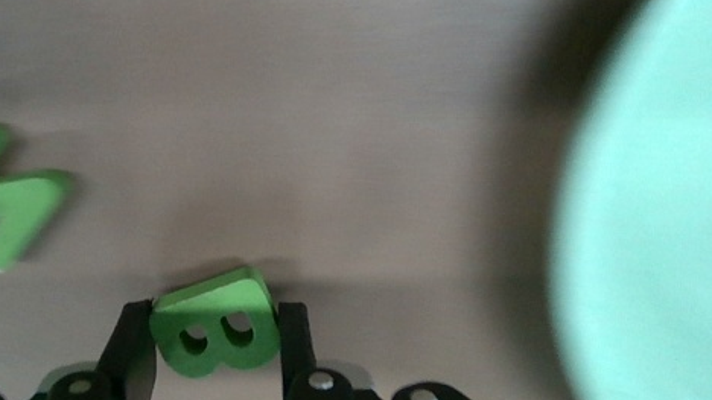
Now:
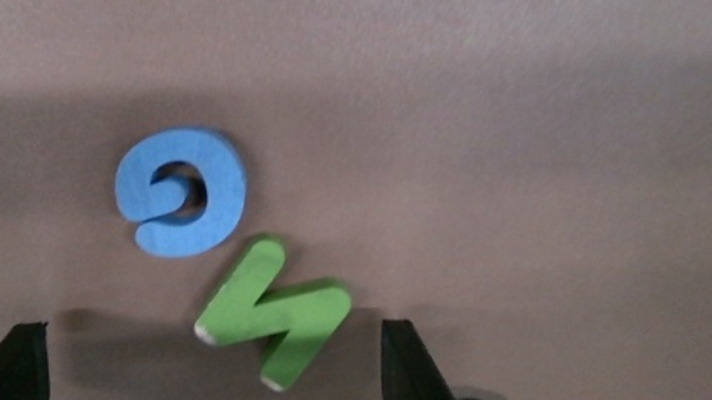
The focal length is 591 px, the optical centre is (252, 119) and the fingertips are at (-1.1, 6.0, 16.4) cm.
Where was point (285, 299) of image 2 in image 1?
out of view
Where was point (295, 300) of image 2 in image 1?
[2, 188]
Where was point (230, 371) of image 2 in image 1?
out of view
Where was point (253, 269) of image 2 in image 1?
out of view
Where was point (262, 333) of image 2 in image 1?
out of view
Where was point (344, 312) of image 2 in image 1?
[53, 203]
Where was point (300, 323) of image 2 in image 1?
[9, 210]
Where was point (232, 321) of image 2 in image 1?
out of view
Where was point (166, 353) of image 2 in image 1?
out of view
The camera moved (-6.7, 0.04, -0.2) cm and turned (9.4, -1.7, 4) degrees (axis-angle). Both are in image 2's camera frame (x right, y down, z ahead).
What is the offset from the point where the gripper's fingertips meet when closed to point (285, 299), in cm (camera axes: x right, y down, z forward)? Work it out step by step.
Same point in image 1: out of view, so can't triangulate
Depth by eye: about 14.6 cm
Right of the camera = (x - centre x) * depth / focal length = (285 - 252) * 14.6 / 591 = 0.8 cm
Down from the camera = (y - centre y) * depth / focal length = (299 - 119) * 14.6 / 591 = 4.4 cm
Offset = (right, down, depth) - fingertips = (0.8, 4.4, 14.6) - (-1.1, 6.0, 16.4) = (1.9, -1.6, -1.8) cm
If I closed now, would that point be between the fingertips? maybe
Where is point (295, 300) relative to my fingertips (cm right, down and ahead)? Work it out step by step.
Same point in image 1: (2, 188)
Lens distortion: small
With the camera's turn undone = (2, 188) rotated by (-9.4, 1.7, -4) degrees = (23, 305)
Parallax in x = 23 - 295 = -272 px
Pixels from centre = 23 - 252 = -229 px
Depth = (focal length * move right - pixels from centre * move ahead) / parallax = (591 * (-6.7) - (-229) * (-0.2)) / (-272) = (-3959.7 - 45.8) / (-272) = -4005.5 / (-272) = 14.7 cm
Right of the camera = (x - centre x) * depth / focal length = (295 - 252) * 14.7 / 591 = 1.1 cm
Down from the camera = (y - centre y) * depth / focal length = (300 - 119) * 14.7 / 591 = 4.5 cm
Offset = (right, down, depth) - fingertips = (1.1, 4.5, 14.7) - (-1.1, 6.0, 16.4) = (2.2, -1.5, -1.7) cm
If I closed now, would that point be between the fingertips? maybe
